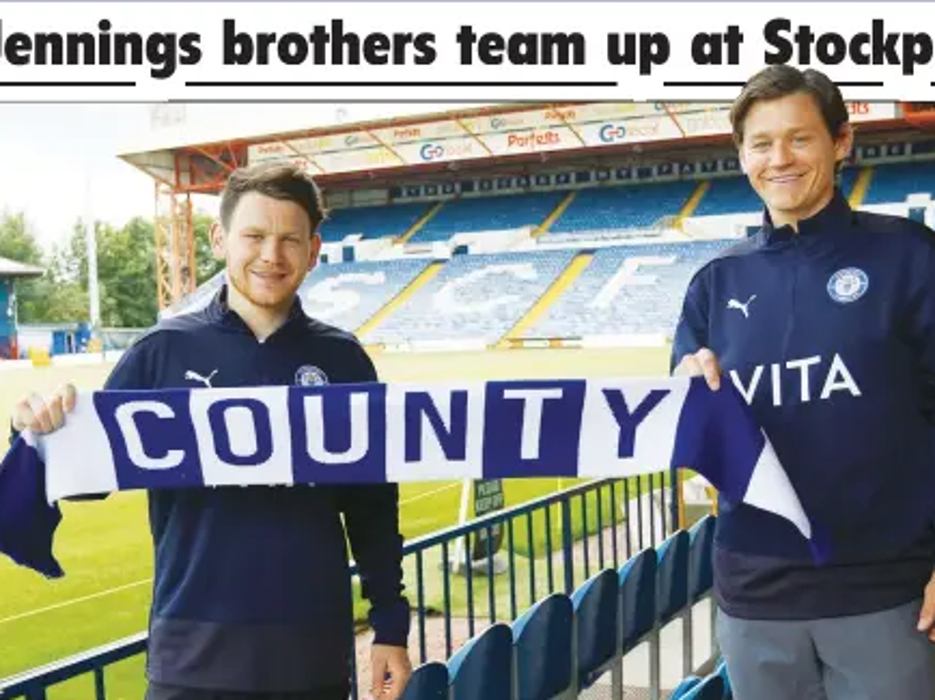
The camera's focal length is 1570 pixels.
The spot at <194, 606> is at a depth of 2.59 m.
Measured in 3D, the distance from the navy blue jacket at <849, 412> to the spot at <763, 326> is 0.20 m.
From where the picture was taken, the blue and white scarf is about 2.73 m away.
The camera depth at the navy blue jacket at <849, 412> is 2.58 m.
The camera sees the spot at <793, 485> at a depth of 2.62 m.
From the lens, the spot at <763, 326> is about 2.61 m away.
Along the camera's viewing axis, the spot at <330, 599> is 2.63 m out.
